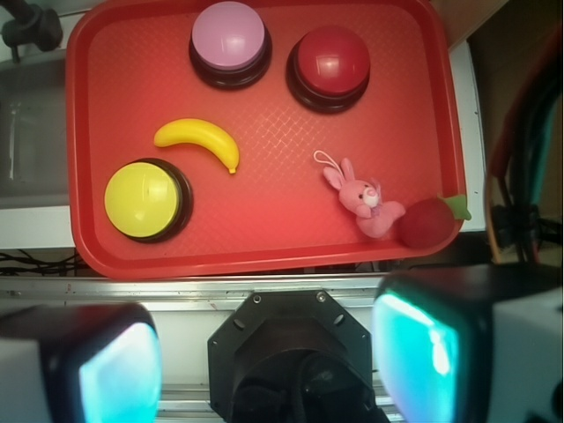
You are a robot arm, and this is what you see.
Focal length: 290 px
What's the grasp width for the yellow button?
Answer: Close to 68 mm.
